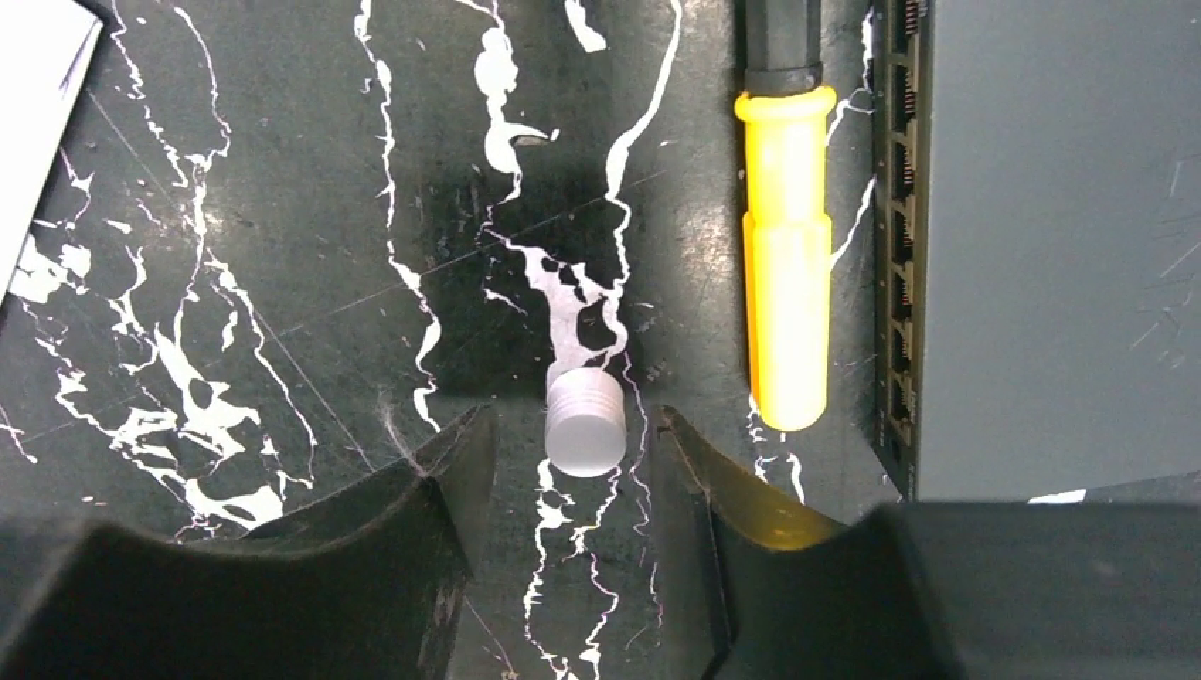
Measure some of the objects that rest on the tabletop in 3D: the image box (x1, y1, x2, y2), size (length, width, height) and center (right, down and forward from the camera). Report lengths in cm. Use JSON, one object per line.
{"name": "white cylindrical bottle", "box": [545, 367, 627, 477], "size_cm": [2.0, 1.8, 2.1], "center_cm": [-0.4, 1.9, 15.5]}

